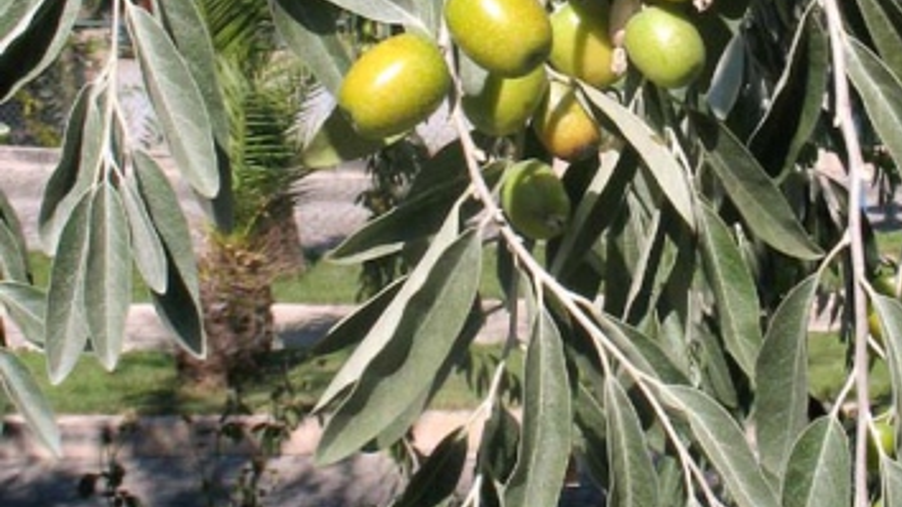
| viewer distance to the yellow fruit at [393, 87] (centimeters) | 50 |
